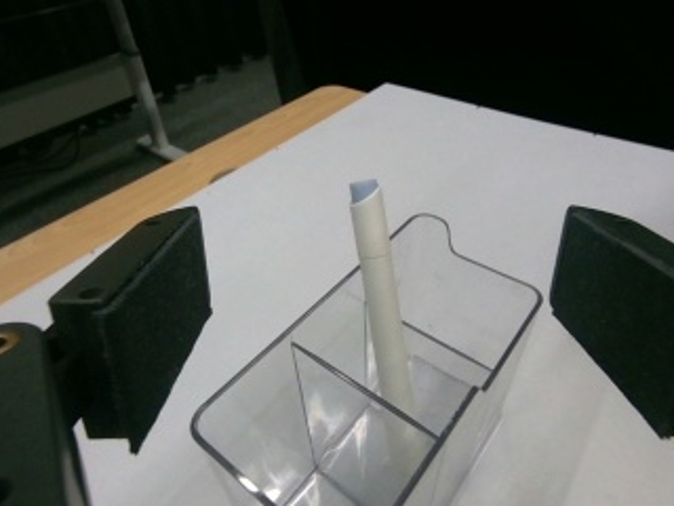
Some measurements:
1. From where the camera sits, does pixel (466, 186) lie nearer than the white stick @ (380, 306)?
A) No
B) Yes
A)
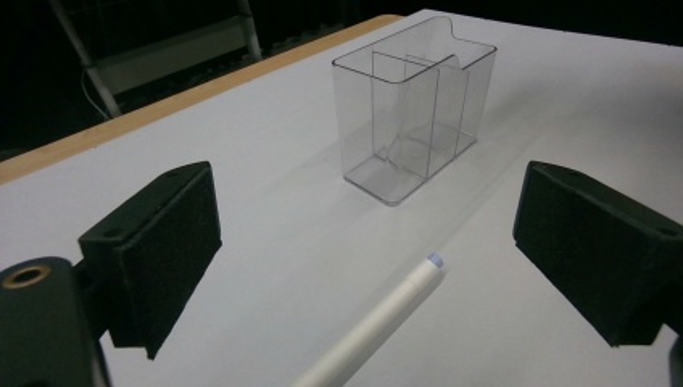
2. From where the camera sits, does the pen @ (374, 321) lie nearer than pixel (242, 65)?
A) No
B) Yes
B)
